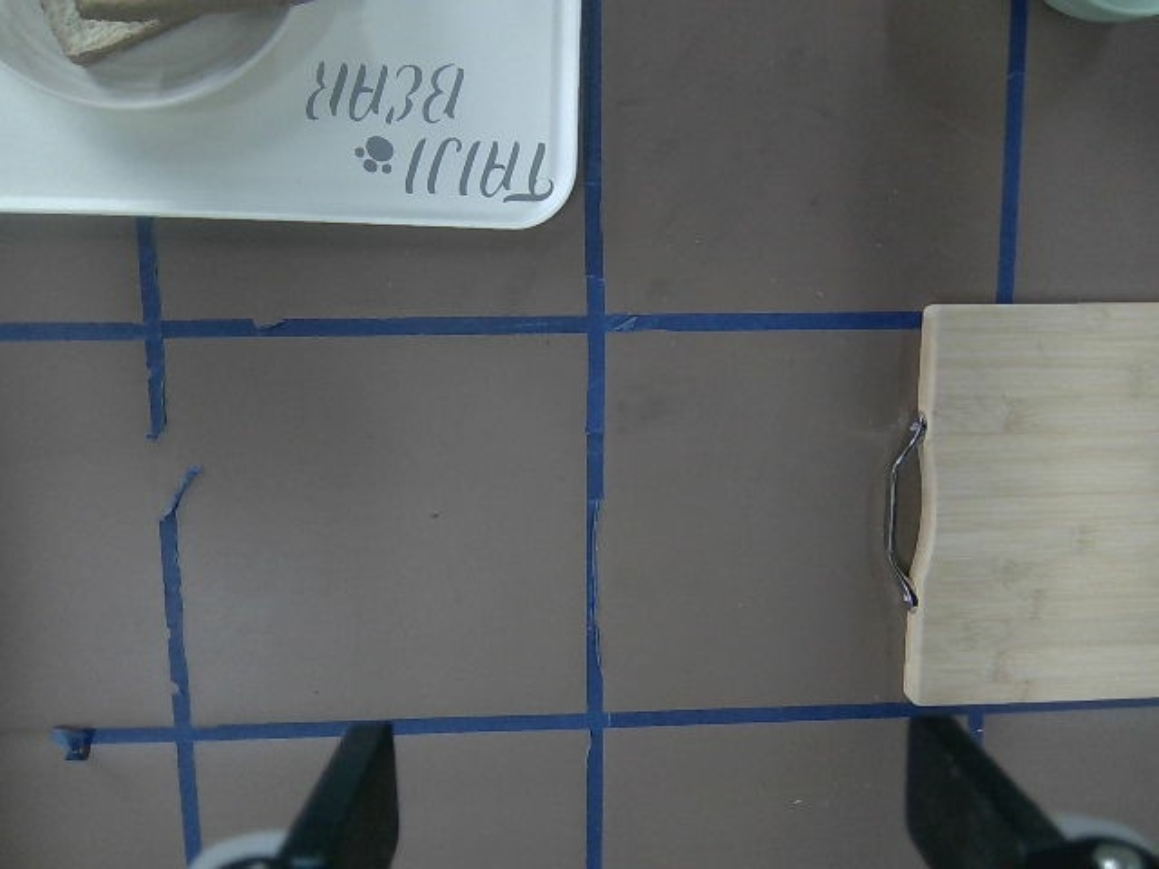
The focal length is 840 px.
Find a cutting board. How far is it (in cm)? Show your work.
Position in the image: (1036, 556)
Opposite edges: (1031, 306), (1031, 699)
Size in pixels = 699 - 306 = 393 px
Real size ≈ 23.3 cm
Distance = focal length × real size / size in pixels = 840 × 23.3 / 393 = 49.8 cm
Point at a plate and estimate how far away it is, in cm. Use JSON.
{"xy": [191, 62], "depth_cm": 43.7}
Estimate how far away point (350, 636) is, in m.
0.49
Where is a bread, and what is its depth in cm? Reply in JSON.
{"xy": [86, 40], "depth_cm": 41.8}
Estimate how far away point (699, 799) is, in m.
0.52
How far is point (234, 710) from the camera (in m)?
0.49
